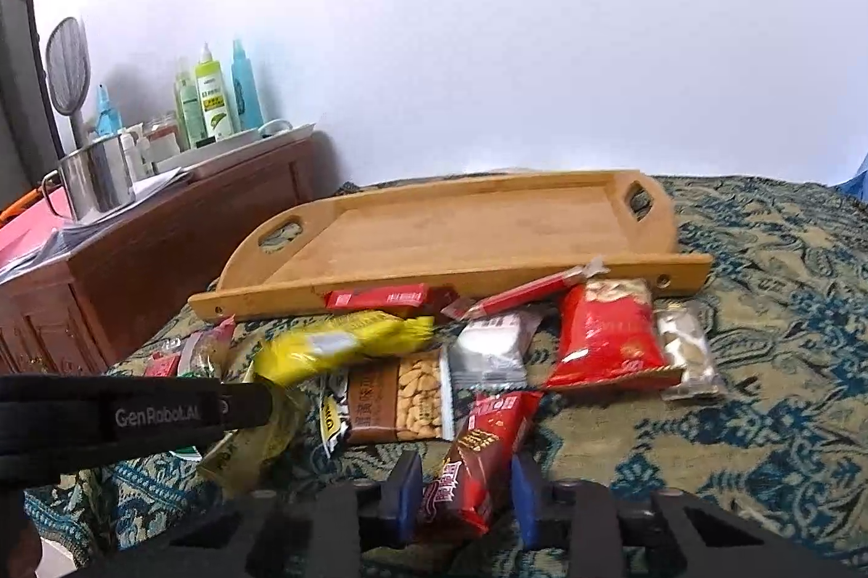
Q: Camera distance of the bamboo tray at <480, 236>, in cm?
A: 36.7
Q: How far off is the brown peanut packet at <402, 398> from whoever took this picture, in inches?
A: 8.2
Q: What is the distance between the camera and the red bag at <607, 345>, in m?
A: 0.193
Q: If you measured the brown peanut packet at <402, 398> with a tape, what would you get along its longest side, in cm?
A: 6.5
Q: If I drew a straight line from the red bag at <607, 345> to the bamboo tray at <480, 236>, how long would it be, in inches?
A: 8.0
